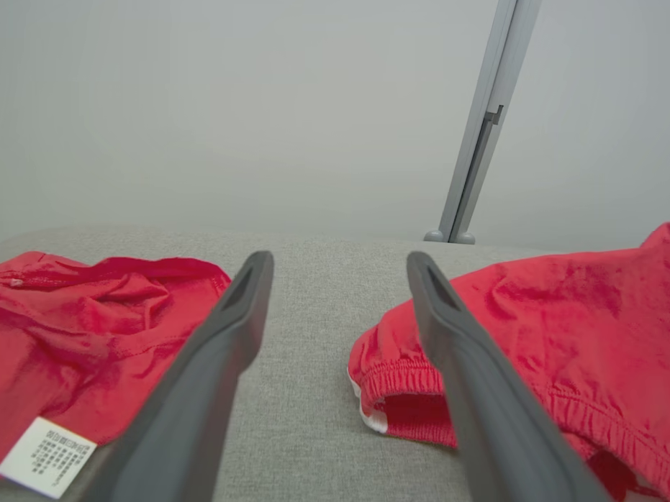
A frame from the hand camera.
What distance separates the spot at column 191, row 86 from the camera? 0.607 meters
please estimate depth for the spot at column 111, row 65 0.589 meters
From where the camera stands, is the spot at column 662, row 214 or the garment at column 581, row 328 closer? The garment at column 581, row 328
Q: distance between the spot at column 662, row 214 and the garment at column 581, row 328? 0.775 meters
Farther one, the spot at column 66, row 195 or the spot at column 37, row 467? The spot at column 66, row 195
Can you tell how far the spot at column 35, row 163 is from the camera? 0.674 meters
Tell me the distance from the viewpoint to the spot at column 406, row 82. 0.602 meters
